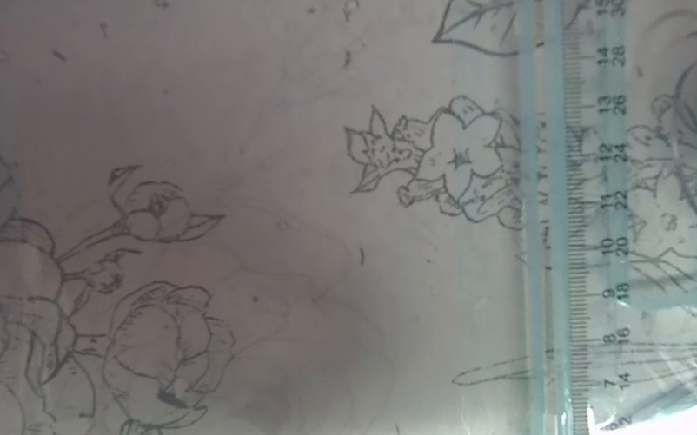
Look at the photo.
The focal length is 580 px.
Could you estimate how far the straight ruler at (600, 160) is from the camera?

Around 0.133 m.

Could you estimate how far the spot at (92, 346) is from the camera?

Around 0.142 m.

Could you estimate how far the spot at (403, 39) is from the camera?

Around 0.134 m.

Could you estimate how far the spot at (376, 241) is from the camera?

Around 0.137 m.

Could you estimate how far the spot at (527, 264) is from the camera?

Around 0.135 m.

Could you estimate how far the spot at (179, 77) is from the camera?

Around 0.137 m.

